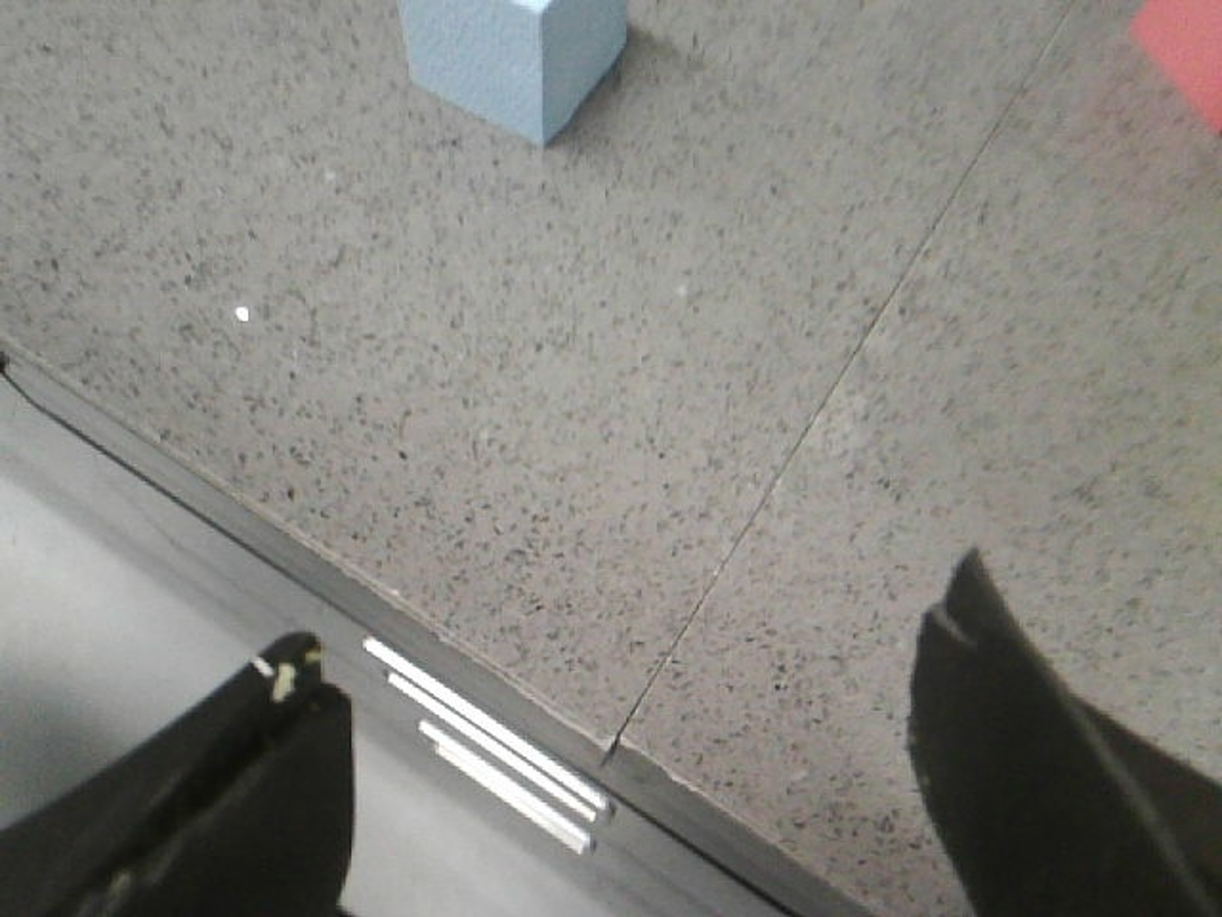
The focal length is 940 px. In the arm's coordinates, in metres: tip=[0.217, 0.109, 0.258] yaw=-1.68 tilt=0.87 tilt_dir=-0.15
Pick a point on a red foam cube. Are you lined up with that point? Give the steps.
Red foam cube: at (1177, 33)
Where the gripper would land, going straight down: (603, 843)
Error right in the image ≈ 0.232 m
Error up in the image ≈ 0.292 m
Image right, in the arm's axes = (cos(yaw), sin(yaw)) = (cos(-1.68), sin(-1.68)) = (-0.109, -0.994)
Image up, in the arm's axes = (-sin(yaw), cos(yaw)) = (0.994, -0.109)
Move = error right · image right + error up · image up = 0.232 · (-0.109, -0.994) + 0.292 · (0.994, -0.109) = (0.265, -0.262) m
Goal = tip + move = (0.217, 0.109) + (0.265, -0.262) = (0.482, -0.153) m
Length of the move = √(0.265² + (-0.262)²) = 0.373 m
Lined up (within 0.02 m)? 0.373 ≥ 0.02, so no
